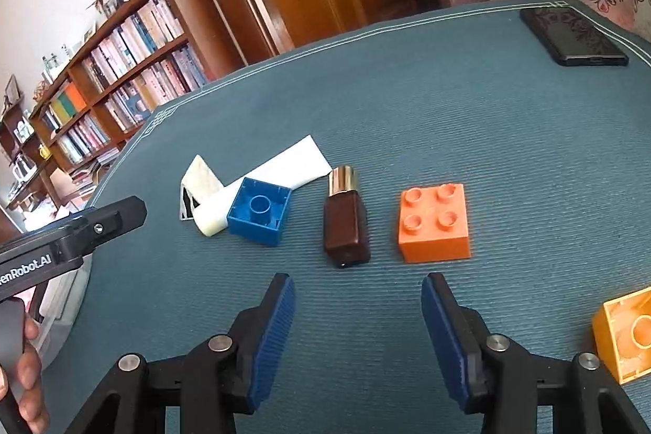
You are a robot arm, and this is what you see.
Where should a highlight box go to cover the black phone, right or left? right
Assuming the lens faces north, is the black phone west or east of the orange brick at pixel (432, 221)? east
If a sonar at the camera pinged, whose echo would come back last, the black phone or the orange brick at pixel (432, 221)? the black phone
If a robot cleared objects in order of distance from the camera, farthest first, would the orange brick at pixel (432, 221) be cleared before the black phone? no
